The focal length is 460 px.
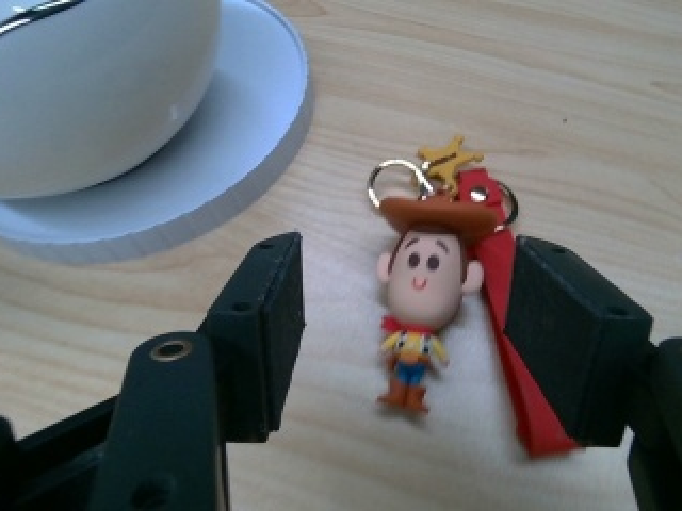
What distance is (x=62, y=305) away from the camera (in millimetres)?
178

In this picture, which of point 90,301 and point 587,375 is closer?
point 587,375

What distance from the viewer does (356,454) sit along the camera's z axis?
0.142 metres

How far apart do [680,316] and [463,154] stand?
3.94 inches

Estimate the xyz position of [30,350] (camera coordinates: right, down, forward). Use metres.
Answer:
(-0.110, 0.034, 0.170)

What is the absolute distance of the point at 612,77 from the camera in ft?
0.707

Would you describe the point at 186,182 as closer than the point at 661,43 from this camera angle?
Yes

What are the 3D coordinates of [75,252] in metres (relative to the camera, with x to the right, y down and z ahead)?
(-0.100, -0.001, 0.180)

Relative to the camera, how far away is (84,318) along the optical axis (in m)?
0.174

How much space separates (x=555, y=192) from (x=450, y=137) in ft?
0.167

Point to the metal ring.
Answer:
[393, 177]

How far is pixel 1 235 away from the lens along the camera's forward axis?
18.0 cm

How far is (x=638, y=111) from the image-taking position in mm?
203

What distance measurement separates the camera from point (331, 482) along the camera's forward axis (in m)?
0.139

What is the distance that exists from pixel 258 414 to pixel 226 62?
0.188 metres

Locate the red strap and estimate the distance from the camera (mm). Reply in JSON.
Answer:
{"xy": [527, 399], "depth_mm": 133}

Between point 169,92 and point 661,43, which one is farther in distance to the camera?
point 661,43

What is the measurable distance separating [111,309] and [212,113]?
0.091 m

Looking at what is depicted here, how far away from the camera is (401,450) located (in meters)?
0.142
